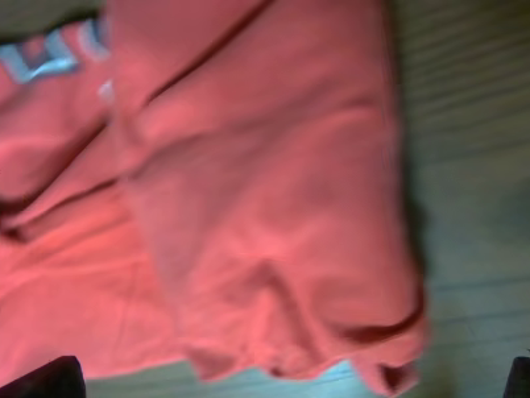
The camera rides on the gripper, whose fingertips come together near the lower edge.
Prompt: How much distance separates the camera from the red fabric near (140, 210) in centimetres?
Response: 17.2

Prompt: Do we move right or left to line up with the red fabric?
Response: left

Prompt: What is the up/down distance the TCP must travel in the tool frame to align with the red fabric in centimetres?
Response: 0.9 up

